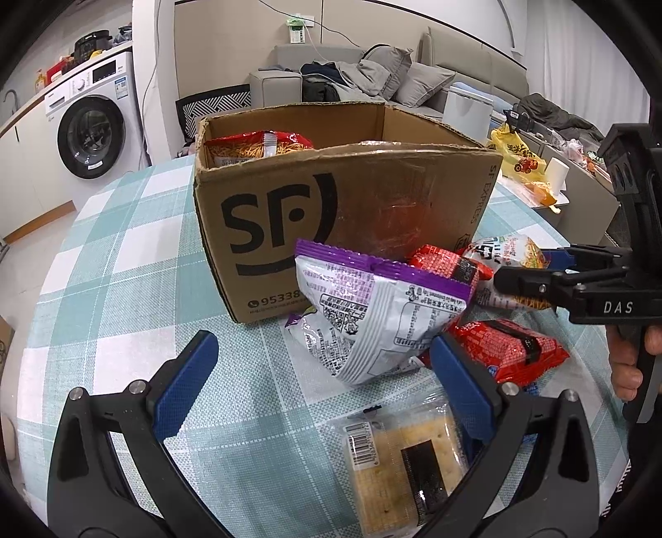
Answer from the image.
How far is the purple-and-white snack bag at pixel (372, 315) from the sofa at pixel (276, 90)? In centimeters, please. 133.6
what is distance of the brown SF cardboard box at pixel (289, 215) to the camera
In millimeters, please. 130
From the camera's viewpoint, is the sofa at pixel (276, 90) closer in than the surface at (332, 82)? yes
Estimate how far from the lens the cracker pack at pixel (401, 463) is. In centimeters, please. 10.9
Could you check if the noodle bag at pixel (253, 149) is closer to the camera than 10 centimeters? no
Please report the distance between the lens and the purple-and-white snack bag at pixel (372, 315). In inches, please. 4.4
